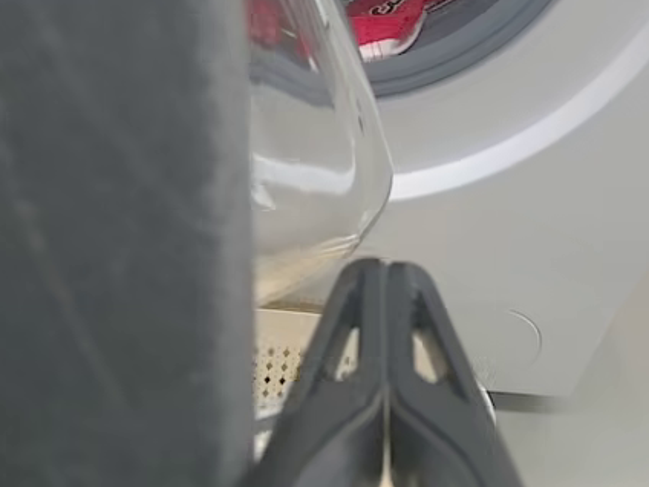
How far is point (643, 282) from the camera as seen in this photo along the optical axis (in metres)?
0.88

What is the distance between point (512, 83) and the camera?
509 mm

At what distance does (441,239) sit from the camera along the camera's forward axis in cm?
59.8

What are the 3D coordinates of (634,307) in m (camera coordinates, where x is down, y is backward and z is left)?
(0.075, -0.851, -0.364)

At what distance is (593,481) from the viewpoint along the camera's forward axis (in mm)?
672

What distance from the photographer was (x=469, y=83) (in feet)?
1.68

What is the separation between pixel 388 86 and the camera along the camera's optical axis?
521 millimetres

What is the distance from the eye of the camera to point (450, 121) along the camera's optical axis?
532mm

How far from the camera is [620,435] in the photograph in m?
0.71

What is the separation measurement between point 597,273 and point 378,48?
10.73 inches

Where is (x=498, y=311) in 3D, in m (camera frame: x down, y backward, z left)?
(0.061, -0.657, -0.155)

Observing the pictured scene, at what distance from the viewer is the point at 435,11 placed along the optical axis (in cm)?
48.9

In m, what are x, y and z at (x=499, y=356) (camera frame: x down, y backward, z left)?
(0.106, -0.694, -0.165)
